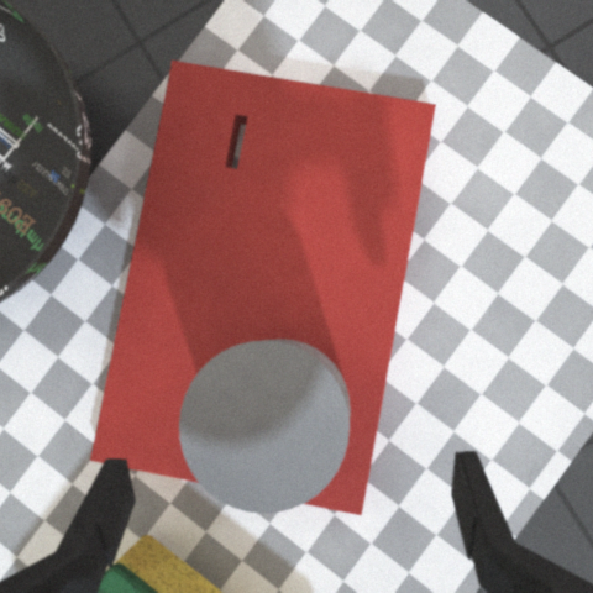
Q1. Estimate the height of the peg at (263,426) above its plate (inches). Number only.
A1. 1.7

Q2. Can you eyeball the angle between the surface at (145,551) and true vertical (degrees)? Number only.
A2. 0

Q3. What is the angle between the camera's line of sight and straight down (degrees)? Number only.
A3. 6

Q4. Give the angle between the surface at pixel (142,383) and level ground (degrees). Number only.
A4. 0

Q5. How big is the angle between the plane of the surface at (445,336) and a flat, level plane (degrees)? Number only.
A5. 0

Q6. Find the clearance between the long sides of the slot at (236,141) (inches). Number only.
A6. 0.2

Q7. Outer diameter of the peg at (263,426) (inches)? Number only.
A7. 2.0

